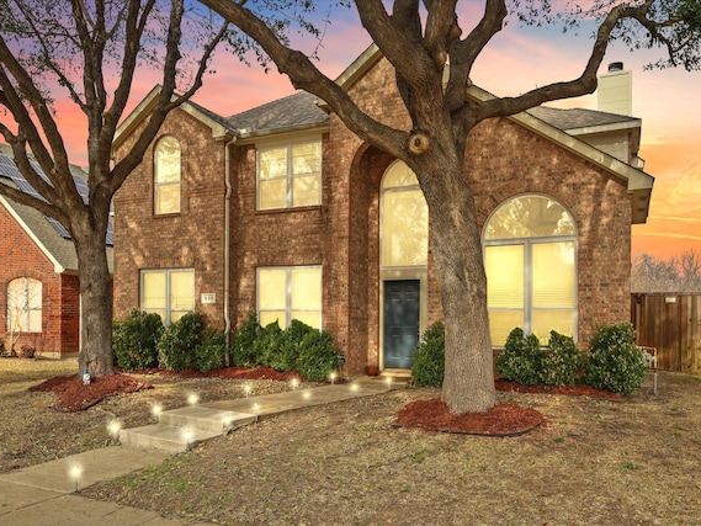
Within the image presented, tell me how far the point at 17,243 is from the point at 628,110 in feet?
67.8

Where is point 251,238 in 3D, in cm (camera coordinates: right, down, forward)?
(-250, -63, 1417)

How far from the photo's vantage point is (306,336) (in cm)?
1230

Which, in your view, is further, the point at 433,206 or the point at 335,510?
the point at 433,206

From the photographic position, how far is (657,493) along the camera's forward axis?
16.2 ft

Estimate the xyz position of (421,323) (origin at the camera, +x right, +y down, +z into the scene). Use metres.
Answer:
(1.63, 1.38, 12.68)

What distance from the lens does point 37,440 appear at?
776 centimetres

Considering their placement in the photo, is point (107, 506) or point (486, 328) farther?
point (486, 328)

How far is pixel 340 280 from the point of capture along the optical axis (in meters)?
12.4

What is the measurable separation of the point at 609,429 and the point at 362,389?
4729mm

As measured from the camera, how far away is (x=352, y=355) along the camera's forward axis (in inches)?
494

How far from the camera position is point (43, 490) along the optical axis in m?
5.70

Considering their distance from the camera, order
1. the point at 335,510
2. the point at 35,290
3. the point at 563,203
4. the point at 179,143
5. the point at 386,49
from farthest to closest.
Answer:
the point at 35,290
the point at 179,143
the point at 563,203
the point at 386,49
the point at 335,510

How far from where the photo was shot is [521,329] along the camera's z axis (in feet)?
35.1

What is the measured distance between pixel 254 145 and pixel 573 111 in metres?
9.03

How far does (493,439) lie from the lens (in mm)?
6368

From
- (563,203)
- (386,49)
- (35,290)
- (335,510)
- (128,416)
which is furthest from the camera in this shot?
(35,290)

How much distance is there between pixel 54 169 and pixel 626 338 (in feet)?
37.1

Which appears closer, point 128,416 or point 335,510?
point 335,510

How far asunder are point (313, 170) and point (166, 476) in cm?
888

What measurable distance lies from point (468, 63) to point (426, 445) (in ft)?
17.1

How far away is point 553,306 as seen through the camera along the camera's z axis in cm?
1092

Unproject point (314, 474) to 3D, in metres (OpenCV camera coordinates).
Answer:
(-0.36, 2.13, 5.62)
